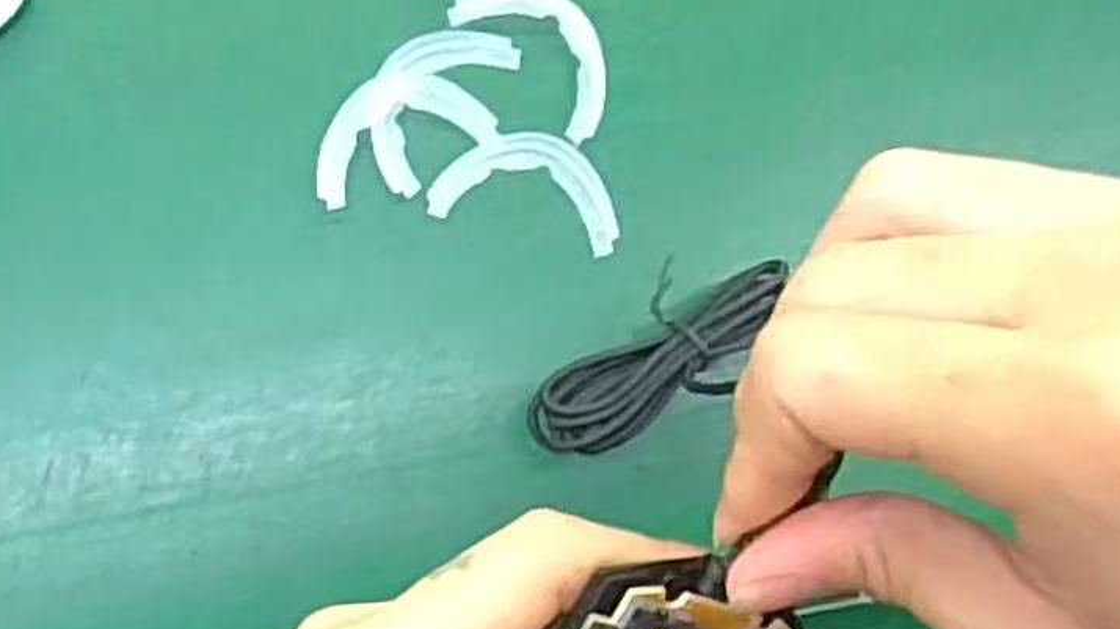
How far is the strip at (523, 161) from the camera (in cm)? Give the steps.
Endpoints: (427, 189), (619, 236)
Physical size ≈ 6.7 cm
Size in the image = √((619 − 427)² + (236 − 189)²) = 198 px
Focal length ≈ 1160 px
Depth = focal length × physical size ÷ size in the image = 1160 × 6.7 ÷ 198 = 39.3 cm
